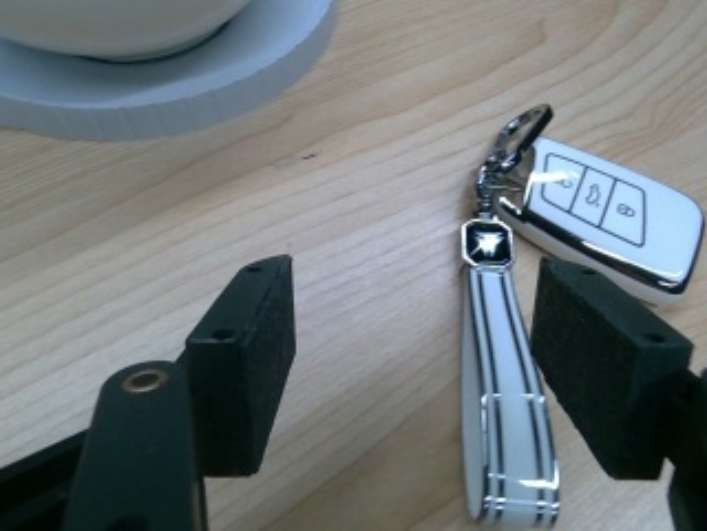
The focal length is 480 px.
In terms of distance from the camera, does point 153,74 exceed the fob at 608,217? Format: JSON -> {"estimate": true}
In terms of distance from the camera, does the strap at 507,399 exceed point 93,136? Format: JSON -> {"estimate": false}
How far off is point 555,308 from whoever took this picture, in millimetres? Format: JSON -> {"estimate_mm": 92}
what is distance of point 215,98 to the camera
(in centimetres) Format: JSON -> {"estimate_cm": 17.5}
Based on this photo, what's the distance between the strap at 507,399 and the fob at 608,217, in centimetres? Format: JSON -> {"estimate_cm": 7.4}
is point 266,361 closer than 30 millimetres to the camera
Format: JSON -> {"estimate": false}
